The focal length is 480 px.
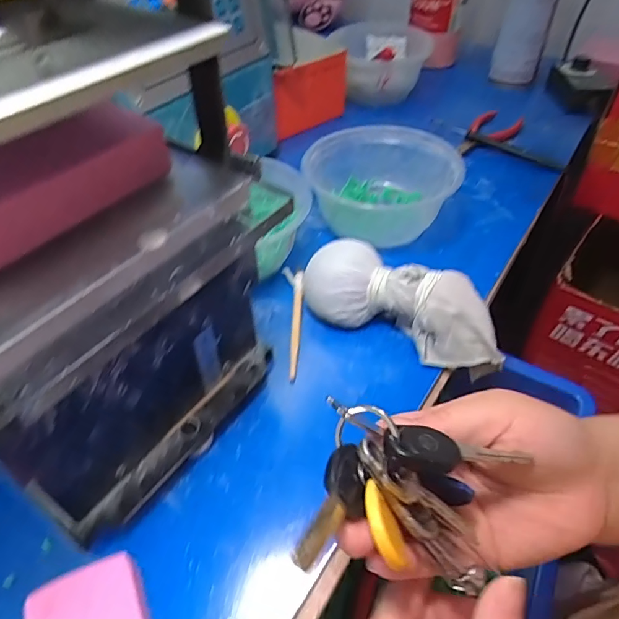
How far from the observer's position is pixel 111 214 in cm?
20.0

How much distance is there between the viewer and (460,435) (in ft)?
0.702

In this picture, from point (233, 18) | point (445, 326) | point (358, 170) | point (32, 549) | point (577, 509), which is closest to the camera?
point (577, 509)

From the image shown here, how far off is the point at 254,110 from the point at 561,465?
1.332 ft

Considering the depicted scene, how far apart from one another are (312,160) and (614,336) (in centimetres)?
37.1

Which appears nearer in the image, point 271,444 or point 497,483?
point 497,483

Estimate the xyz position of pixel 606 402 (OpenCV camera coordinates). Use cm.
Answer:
(35.2, 11.0, 56.7)

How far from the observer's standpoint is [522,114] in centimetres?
57.5

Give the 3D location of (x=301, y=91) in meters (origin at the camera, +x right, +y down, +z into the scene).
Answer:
(-0.009, -0.248, 0.542)

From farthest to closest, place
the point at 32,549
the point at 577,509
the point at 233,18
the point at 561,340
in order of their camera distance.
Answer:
the point at 561,340 → the point at 233,18 → the point at 32,549 → the point at 577,509

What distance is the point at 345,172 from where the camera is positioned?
46.2 centimetres

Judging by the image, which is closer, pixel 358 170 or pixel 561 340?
pixel 358 170

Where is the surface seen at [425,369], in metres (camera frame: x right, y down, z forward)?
(0.080, 0.041, 0.330)

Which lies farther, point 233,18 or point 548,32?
point 548,32

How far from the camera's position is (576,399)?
0.387 meters

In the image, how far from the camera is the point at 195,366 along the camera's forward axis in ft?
0.912

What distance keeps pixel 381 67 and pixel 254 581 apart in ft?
1.849

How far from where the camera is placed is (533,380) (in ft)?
1.303

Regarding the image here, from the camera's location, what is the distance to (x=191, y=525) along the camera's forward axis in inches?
10.24

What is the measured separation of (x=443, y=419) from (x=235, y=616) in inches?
5.48

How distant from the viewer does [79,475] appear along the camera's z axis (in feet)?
0.778

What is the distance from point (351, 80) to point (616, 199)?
0.351 metres

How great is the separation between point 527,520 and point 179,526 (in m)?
0.176
